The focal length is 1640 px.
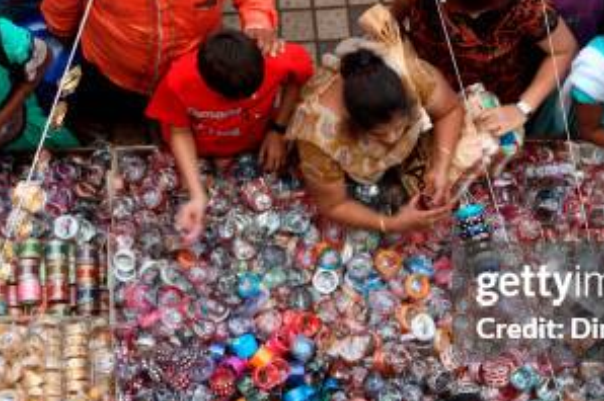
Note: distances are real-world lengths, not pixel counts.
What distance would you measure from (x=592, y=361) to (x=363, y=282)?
32.5 inches

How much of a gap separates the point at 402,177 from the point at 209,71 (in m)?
0.91

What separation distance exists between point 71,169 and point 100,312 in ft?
1.75

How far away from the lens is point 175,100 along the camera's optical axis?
5.32 metres

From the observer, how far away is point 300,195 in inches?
224

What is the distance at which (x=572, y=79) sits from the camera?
543cm

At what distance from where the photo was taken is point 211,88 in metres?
5.11

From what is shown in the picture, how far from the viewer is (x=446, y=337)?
557 centimetres

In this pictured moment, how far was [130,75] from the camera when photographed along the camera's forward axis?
18.8ft

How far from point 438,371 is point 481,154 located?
74 centimetres

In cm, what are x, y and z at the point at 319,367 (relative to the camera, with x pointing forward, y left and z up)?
(552, -6, -56)

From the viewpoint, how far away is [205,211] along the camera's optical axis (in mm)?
5664

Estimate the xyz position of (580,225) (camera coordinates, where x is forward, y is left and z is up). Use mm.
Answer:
(5713, -975, -89)

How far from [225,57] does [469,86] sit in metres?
1.02

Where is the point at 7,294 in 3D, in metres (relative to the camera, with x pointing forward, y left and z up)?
(5.69, 1.02, -0.32)

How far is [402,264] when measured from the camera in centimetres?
566

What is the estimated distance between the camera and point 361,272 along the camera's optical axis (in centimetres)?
562

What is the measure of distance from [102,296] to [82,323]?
0.14 metres
